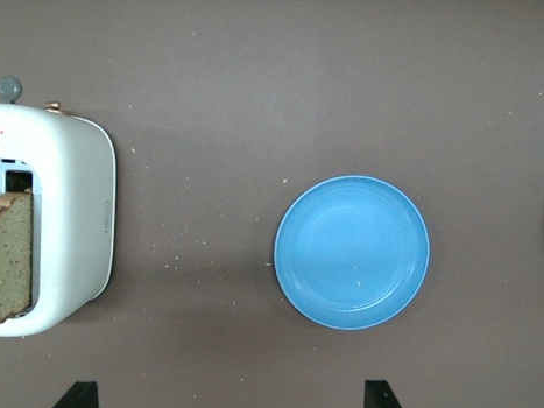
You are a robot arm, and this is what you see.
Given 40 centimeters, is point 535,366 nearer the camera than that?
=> no
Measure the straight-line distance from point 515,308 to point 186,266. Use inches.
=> about 17.6 inches
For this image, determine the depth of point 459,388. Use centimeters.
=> about 61.8 centimeters
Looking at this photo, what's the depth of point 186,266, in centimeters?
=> about 58.6 centimeters
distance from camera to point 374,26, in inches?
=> about 22.7 inches
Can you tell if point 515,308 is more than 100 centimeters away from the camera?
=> no
